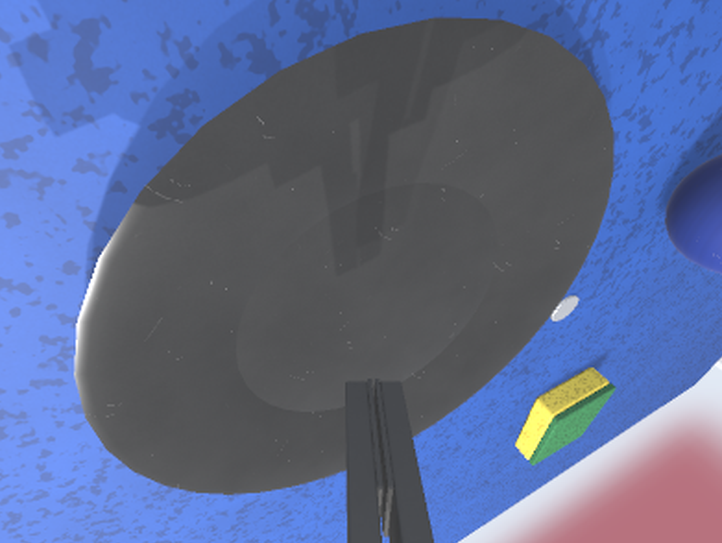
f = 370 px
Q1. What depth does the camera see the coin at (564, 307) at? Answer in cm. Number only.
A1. 25.2

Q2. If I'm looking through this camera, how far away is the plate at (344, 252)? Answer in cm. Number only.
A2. 12.9

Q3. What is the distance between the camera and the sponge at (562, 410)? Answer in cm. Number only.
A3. 34.5

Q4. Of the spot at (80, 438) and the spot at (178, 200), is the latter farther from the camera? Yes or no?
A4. No.

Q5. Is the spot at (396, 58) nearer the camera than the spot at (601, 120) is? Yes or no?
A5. Yes.

